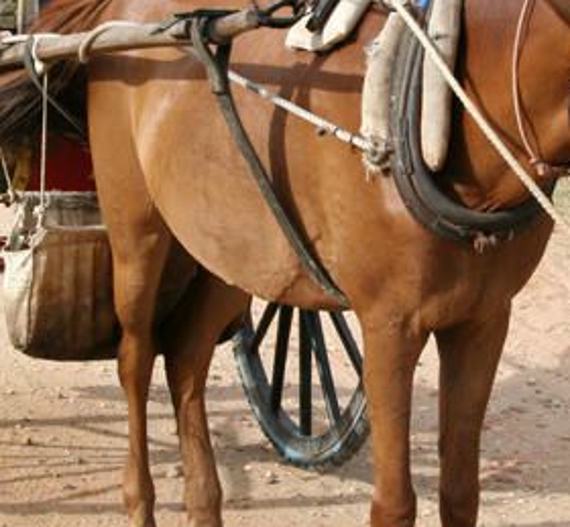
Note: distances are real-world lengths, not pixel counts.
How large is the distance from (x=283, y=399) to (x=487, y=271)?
3027 millimetres

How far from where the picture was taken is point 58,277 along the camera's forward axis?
5254 millimetres

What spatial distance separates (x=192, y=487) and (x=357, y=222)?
1542 millimetres

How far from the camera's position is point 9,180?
17.8 feet

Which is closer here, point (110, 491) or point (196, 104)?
point (196, 104)

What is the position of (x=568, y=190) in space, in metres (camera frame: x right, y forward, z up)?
(1.62, 9.74, 0.42)

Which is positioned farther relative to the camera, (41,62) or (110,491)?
(110,491)

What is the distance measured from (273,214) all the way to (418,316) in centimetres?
54

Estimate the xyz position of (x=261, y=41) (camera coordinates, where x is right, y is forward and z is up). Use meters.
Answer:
(-0.06, 4.46, 0.59)

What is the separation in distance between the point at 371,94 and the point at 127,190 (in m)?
1.33

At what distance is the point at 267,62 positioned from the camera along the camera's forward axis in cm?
438

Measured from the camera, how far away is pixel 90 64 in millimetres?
5142

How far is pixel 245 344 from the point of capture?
656 centimetres

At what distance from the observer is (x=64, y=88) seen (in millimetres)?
5215

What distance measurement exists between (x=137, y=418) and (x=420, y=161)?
71.0 inches

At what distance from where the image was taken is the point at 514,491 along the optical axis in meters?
5.95

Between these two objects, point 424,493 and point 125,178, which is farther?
point 424,493

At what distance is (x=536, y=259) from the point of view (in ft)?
13.8

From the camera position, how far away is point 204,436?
538 cm

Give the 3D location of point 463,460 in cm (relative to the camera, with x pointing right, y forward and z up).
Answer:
(45, 432, -50)

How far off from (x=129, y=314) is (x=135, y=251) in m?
0.21

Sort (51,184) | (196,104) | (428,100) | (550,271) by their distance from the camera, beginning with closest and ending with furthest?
1. (428,100)
2. (196,104)
3. (51,184)
4. (550,271)

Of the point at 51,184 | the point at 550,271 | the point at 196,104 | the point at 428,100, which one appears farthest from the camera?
the point at 550,271
